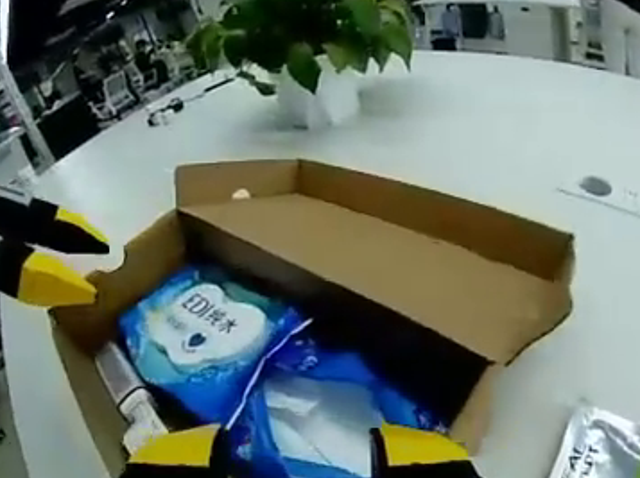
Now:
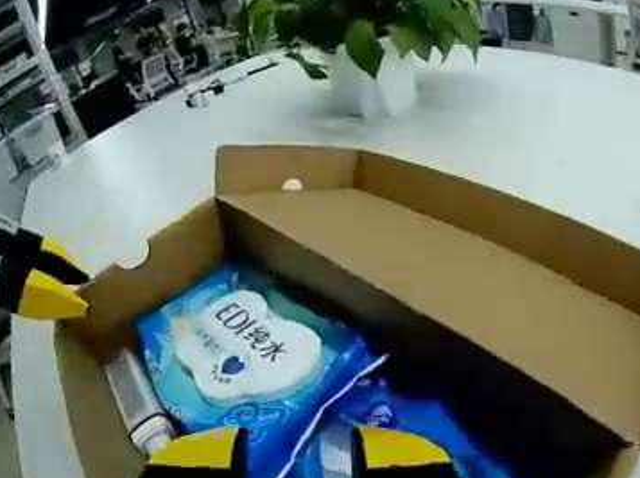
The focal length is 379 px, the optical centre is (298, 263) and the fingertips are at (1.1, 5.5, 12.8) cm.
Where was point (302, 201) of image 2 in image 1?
[250, 207]
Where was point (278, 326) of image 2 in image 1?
[232, 307]
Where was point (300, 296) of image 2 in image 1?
[249, 283]
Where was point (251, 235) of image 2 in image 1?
[208, 238]
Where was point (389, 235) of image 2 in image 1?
[319, 230]
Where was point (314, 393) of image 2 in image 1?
[260, 352]
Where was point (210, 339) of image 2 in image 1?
[179, 323]
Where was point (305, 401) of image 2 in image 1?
[254, 360]
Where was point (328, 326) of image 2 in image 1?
[270, 304]
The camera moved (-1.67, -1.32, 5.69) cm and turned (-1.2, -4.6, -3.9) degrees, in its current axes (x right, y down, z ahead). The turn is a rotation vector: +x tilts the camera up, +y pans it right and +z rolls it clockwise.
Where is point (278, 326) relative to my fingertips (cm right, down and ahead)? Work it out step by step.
Same point in image 1: (232, 307)
Lens distortion: small
Corrected for the turn = (232, 307) rotated by (1.2, 4.6, 3.9) degrees = (261, 295)
Disparity in y = 295 − 326 = -31 px
Pixels from centre = 295 − 263 = 32 px
Depth = (focal length × move down − pixels from centre × move ahead) / disparity = (379 × (-1.32) − 32 × 5.69) / (-31) = (-500.28 − 182.08) / (-31) = -682.36 / (-31) = 22.0 cm
Right of the camera = (x − centre x) × depth / focal length = (278 − 298) × 22.0 / 379 = -1.2 cm
Down from the camera = (y − centre y) × depth / focal length = (326 − 263) × 22.0 / 379 = 3.7 cm
Offset = (right, down, depth) − fingertips = (-1.2, 3.7, 22.0) − (1.1, 5.5, 12.8) = (-2.3, -1.8, 9.2) cm
Is that point where the fingertips would close? no
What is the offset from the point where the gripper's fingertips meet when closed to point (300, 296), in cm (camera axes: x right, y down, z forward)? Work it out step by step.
Same point in image 1: (249, 283)
Lens distortion: small
Corrected for the turn = (249, 283) rotated by (1.2, 4.6, 3.9) degrees = (279, 273)
Disparity in y = 273 − 296 = -23 px
Pixels from centre = 273 − 263 = 10 px
Depth = (focal length × move down − pixels from centre × move ahead) / disparity = (379 × (-1.32) − 10 × 5.69) / (-23) = (-500.28 − 56.9) / (-23) = -557.18 / (-23) = 24.2 cm
Right of the camera = (x − centre x) × depth / focal length = (300 − 298) × 24.2 / 379 = 0.1 cm
Down from the camera = (y − centre y) × depth / focal length = (296 − 263) × 24.2 / 379 = 2.1 cm
Offset = (right, down, depth) − fingertips = (0.1, 2.1, 24.2) − (1.1, 5.5, 12.8) = (-1.0, -3.4, 11.4) cm
Is that point where the fingertips would close? no
